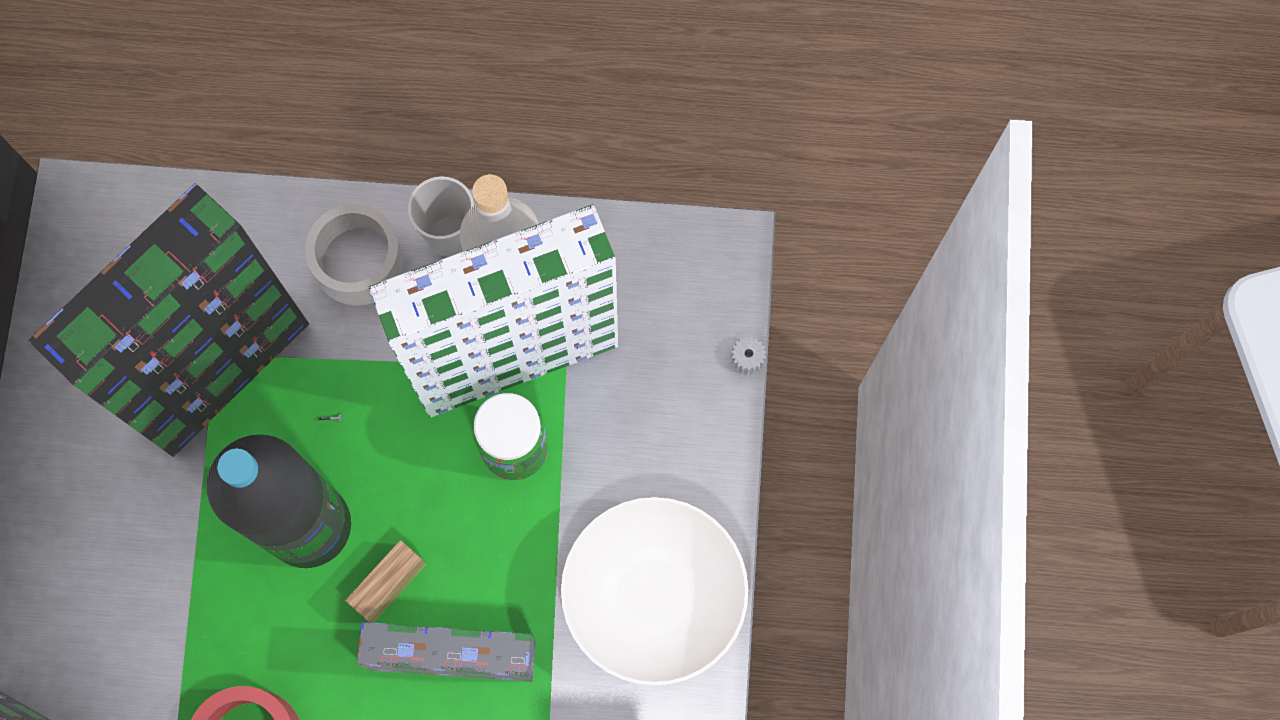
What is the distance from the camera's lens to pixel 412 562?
1.600 m

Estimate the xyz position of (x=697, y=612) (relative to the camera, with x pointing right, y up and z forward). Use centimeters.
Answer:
(5.7, -25.2, 162.5)

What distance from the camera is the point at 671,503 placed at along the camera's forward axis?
160.0 centimetres

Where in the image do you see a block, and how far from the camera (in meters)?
(385, 582), 1.595 meters

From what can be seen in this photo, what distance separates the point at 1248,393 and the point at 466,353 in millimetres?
1471

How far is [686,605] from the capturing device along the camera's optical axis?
1629 mm

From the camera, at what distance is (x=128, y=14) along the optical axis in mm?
2646

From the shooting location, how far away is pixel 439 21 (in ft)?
8.679

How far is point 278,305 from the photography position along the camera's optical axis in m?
1.601

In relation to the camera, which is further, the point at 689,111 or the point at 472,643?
the point at 689,111

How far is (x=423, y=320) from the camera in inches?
54.98

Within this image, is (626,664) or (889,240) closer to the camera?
(626,664)

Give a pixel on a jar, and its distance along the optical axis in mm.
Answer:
(510, 436), 1560 mm

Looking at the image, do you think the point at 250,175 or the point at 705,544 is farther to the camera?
the point at 250,175

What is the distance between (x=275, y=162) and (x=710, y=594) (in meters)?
1.280

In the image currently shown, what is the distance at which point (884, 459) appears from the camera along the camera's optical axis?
215.1 centimetres

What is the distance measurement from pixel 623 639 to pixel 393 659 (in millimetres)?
232

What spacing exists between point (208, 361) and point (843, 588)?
1164 millimetres

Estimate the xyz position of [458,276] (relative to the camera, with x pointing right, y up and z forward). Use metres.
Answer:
(-0.157, 0.072, 1.407)
